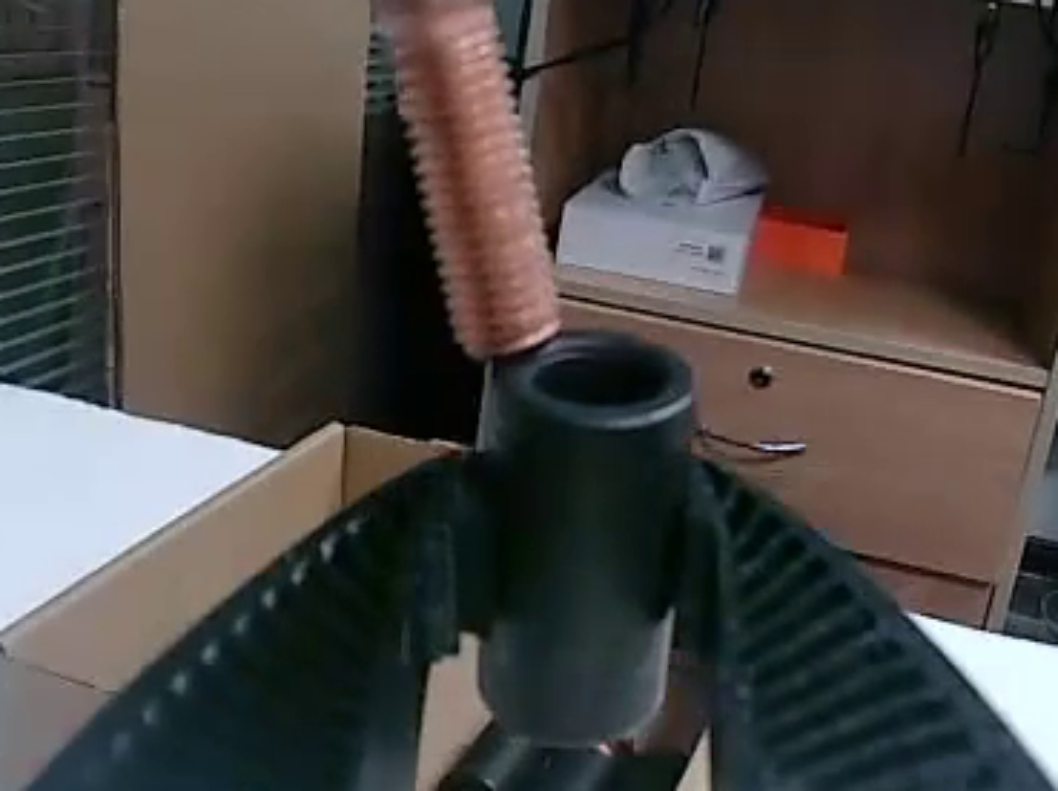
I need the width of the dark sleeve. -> Approximately 0.7 inches
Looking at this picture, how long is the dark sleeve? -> Approximately 1.6 inches
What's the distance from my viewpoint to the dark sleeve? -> Approximately 4.9 inches
